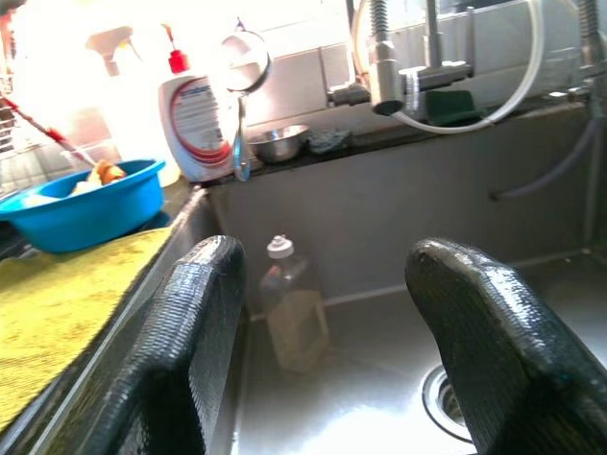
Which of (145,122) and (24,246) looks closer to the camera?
(24,246)

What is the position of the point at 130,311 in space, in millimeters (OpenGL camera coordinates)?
(-120, -58, -268)

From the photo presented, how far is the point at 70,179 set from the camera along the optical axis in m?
0.454

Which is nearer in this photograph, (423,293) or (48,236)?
(423,293)

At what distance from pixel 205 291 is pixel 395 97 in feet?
0.810

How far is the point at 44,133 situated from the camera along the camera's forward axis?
0.482 metres

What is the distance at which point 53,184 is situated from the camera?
44.3 centimetres

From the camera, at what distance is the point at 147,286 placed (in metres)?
0.298

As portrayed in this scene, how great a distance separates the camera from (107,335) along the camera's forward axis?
0.777 feet

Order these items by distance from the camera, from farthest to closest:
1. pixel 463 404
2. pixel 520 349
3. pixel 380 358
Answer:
pixel 380 358 > pixel 463 404 > pixel 520 349

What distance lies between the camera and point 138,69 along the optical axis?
0.483 metres

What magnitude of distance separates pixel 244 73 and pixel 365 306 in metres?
0.363

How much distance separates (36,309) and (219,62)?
0.353 meters

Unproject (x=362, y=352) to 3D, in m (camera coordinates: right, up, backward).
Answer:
(0.075, -0.160, -0.499)

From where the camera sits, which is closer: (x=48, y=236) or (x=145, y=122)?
(x=48, y=236)

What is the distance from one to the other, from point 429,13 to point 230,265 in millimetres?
490

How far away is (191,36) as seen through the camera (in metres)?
0.474

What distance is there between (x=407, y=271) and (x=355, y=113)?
17.42 inches

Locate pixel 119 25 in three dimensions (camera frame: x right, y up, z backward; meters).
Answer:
(-0.224, 0.246, -0.470)

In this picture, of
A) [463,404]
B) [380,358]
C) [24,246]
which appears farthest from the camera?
[380,358]

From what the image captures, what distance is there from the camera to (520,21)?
0.498 m

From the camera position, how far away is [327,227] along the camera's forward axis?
54.2 centimetres

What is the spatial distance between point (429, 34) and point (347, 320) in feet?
1.273
